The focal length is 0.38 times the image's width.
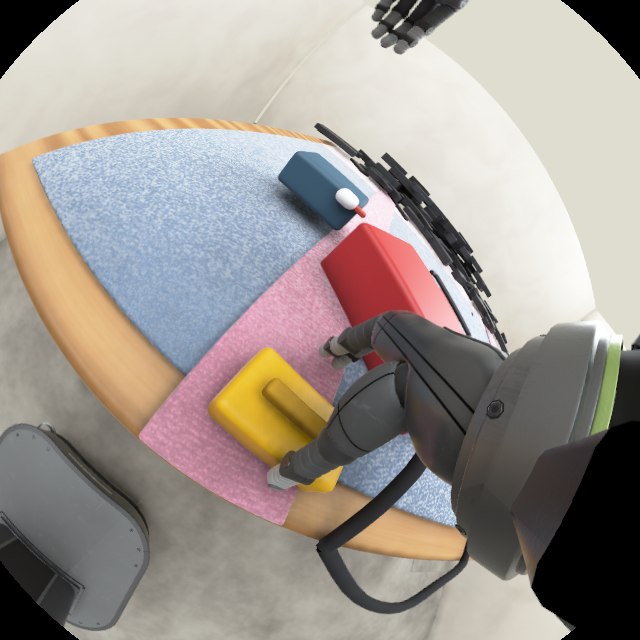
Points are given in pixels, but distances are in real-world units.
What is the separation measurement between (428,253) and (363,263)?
76.5 centimetres

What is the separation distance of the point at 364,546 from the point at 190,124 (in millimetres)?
629

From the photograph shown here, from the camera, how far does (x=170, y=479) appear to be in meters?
0.543

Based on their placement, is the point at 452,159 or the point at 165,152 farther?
the point at 452,159

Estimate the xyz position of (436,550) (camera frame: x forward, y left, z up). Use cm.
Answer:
(17.0, -14.0, -27.6)

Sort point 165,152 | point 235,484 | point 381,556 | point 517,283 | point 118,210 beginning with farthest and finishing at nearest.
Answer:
point 517,283
point 381,556
point 165,152
point 118,210
point 235,484

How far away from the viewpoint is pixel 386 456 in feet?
0.656

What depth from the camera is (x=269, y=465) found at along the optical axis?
5.02 inches

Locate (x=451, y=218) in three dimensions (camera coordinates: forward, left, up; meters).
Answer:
(1.456, -0.948, 0.731)

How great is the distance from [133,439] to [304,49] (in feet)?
7.706

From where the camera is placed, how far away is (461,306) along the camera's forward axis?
2.644ft

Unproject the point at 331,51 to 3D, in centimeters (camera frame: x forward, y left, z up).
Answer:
(94.0, -8.2, 190.8)

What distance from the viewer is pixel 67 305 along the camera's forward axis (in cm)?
9.4

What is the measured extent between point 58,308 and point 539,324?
2653 millimetres

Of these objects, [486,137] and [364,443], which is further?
[486,137]

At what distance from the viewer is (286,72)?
1076mm

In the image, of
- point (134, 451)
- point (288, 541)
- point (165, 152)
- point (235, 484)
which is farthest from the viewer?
point (288, 541)

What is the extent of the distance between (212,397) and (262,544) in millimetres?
888

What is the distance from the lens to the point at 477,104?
2.919 ft

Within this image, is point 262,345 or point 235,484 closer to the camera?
point 235,484

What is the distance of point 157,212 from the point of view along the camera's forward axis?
0.555 feet

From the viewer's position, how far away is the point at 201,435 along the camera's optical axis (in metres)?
0.113

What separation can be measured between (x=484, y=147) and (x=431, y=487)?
1879 millimetres
